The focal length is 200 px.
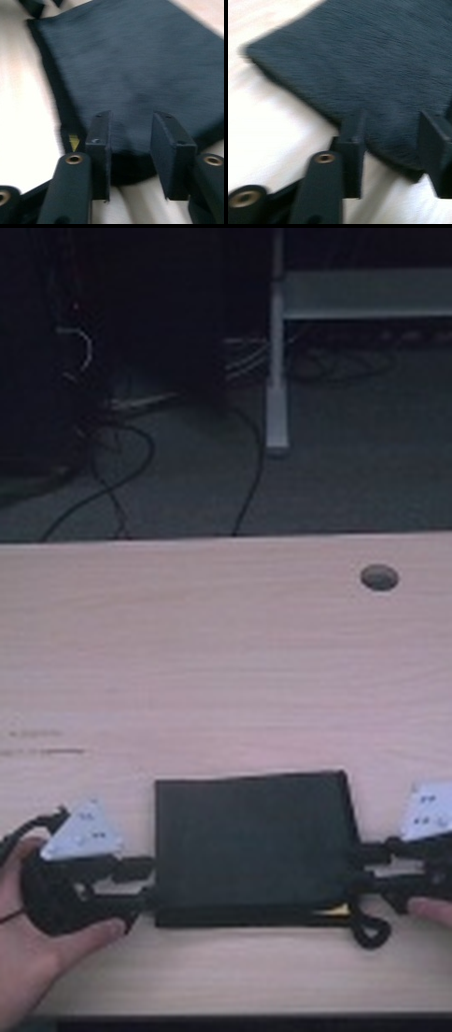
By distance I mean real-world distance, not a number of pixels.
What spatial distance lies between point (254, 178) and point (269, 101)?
53 millimetres

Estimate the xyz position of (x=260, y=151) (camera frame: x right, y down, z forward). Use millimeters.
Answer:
(-49, 25, 138)

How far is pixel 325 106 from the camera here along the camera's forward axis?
5.56 inches

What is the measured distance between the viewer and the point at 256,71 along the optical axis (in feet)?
0.548

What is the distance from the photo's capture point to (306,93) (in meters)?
0.146

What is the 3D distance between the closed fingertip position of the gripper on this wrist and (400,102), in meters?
0.034

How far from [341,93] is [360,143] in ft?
0.235

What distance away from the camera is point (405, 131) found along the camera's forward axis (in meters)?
0.121

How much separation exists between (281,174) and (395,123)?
0.251ft

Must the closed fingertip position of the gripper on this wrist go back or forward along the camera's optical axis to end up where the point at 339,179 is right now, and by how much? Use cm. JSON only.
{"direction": "back", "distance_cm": 5.0}

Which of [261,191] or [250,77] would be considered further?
[250,77]

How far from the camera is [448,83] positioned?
0.150 m

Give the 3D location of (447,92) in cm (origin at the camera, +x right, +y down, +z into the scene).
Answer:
(8.3, -1.5, 14.6)

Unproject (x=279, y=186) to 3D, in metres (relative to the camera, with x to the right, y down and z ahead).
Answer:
(-0.035, 0.044, 0.127)

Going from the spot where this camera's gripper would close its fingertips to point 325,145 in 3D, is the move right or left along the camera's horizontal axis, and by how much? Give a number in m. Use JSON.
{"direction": "left", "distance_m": 0.038}

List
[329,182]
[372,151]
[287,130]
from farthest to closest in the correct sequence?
1. [287,130]
2. [372,151]
3. [329,182]

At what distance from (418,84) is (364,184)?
85 millimetres

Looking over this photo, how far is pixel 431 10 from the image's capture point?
188 millimetres

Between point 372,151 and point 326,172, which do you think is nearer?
point 326,172

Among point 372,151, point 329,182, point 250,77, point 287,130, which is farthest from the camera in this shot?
point 250,77

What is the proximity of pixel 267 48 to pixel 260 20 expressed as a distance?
0.144 ft

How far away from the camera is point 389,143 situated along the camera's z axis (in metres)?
0.114

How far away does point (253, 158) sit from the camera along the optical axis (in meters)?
0.136

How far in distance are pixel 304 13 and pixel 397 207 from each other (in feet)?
0.576

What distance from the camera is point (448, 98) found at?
14.2 cm

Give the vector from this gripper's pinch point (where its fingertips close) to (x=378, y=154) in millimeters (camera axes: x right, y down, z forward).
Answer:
(-6, 17, 7)

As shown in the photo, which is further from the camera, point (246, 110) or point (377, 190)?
point (246, 110)
